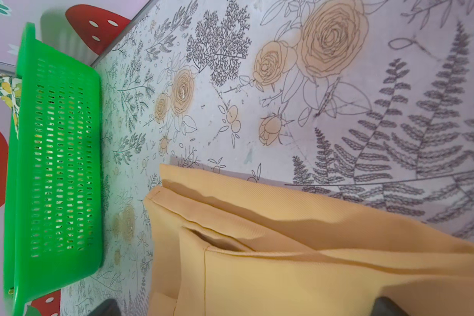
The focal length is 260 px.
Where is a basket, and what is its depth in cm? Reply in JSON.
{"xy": [52, 199], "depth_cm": 32.9}
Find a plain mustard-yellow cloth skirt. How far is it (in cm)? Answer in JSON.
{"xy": [275, 263], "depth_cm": 13.5}
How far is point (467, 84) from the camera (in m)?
0.096
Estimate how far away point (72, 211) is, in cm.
34.7
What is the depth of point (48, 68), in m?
0.360
